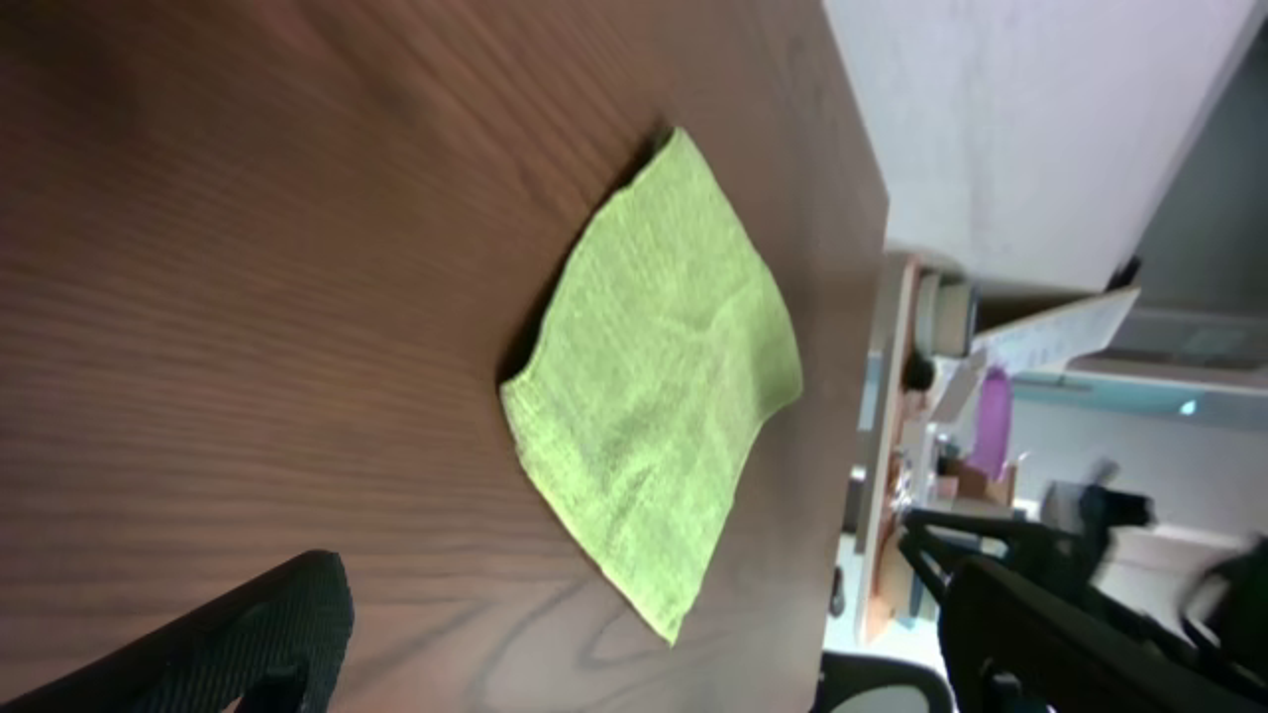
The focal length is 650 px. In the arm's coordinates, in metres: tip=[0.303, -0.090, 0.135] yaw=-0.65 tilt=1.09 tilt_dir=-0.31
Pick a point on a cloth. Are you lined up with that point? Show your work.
Cloth: pixel (654, 383)
Going straight down, the gripper lands at: (138, 440)
Gap right in the picture ≈ 0.268 m
Gap up in the picture ≈ -0.029 m (measured parallel to the ground, though from here the point appears above the landing spot)
Picture right, in the arm's axes = (cos(yaw), sin(yaw)) = (cos(-0.65), sin(-0.65)) = (0.796, -0.605)
Picture up, in the arm's axes = (-sin(yaw), cos(yaw)) = (0.605, 0.796)
Move = gap right × picture right + gap up × picture up = 0.268 × (0.796, -0.605) + (-0.029) × (0.605, 0.796) = (0.196, -0.185) m
Target = tip + move = (0.303, -0.090) + (0.196, -0.185) = (0.499, -0.275) m
Length of the move = √(0.196² + (-0.185)²) = 0.270 m
Lined up (within 0.02 m)? 0.270 ≥ 0.02, so no
